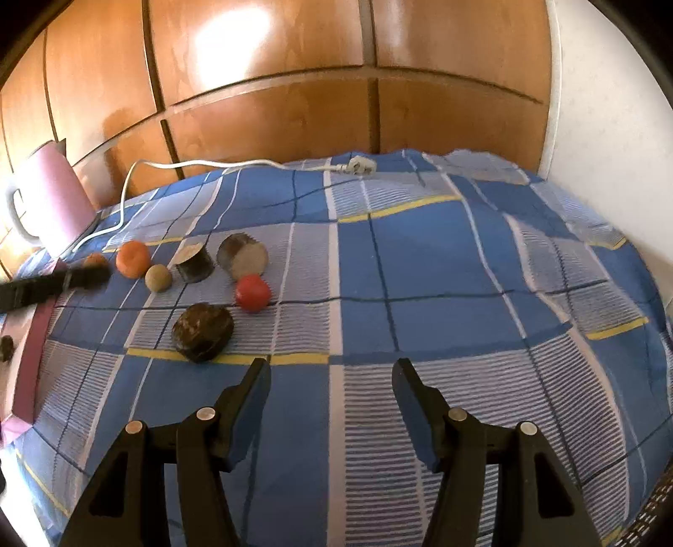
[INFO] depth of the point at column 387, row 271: 19.9cm
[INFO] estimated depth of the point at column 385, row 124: 37.5cm
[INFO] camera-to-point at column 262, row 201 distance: 30.0cm
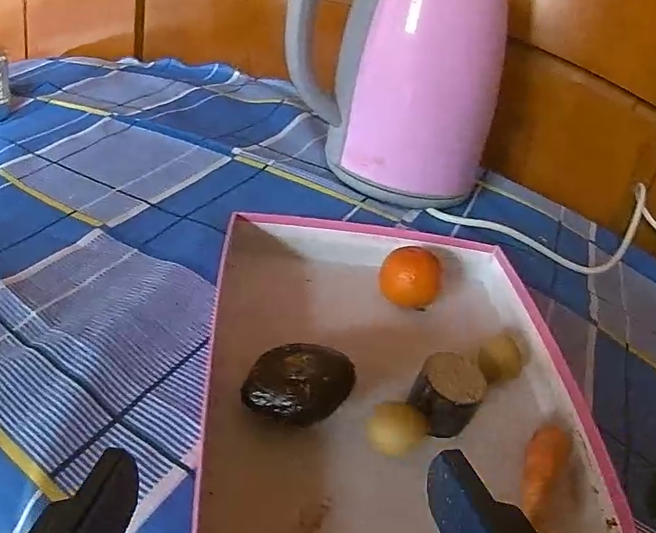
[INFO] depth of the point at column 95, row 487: 8.2cm
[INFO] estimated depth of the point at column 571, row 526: 18.7cm
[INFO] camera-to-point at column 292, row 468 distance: 19.1cm
